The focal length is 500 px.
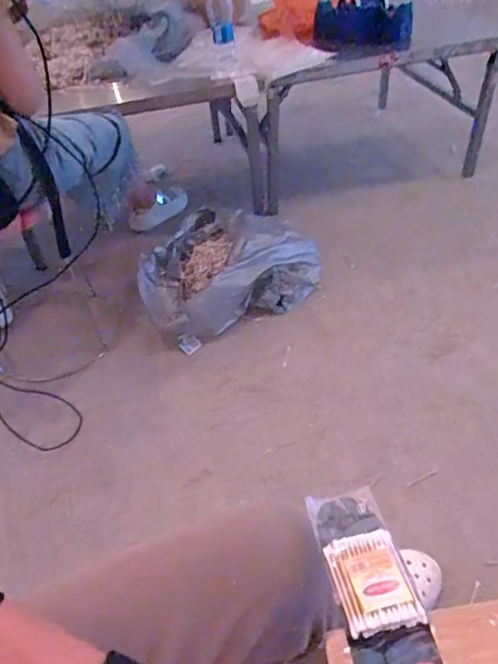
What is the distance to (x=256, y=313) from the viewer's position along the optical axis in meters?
1.356

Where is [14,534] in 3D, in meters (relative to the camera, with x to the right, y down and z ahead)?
(-0.471, 0.407, 0.999)

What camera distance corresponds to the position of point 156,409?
47.15 inches

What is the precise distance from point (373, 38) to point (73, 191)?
3.272ft

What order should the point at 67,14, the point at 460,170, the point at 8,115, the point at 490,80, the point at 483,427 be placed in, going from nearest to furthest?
the point at 8,115 < the point at 483,427 < the point at 67,14 < the point at 490,80 < the point at 460,170

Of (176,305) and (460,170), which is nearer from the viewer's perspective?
(176,305)

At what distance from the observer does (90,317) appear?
141.5cm

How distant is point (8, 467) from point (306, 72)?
1315 mm

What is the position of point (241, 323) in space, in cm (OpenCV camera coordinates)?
(-2.1, -2.3, 134.9)

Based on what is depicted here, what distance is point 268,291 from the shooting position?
132.8 cm

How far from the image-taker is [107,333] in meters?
1.376

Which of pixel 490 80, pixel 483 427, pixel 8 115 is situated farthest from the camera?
pixel 490 80

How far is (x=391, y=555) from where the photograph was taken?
412mm

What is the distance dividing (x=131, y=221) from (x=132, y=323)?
382 millimetres

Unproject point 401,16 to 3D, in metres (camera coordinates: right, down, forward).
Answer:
(0.451, -0.933, 1.505)

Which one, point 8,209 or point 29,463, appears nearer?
point 8,209

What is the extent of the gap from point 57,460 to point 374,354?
2.541 feet

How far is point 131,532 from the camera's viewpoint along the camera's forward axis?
976 mm

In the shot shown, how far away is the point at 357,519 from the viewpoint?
0.448m

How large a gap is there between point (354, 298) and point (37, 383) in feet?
2.796

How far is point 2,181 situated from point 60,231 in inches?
5.87

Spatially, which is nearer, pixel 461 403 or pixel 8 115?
pixel 8 115

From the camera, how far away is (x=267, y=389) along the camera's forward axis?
118.0 centimetres
